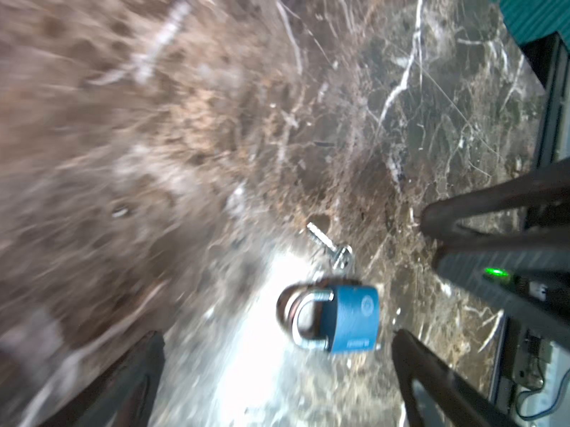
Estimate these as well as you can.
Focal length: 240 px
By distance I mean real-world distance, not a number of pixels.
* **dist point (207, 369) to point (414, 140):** 20.7 centimetres
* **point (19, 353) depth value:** 9.0 centimetres
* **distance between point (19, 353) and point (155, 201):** 7.3 centimetres
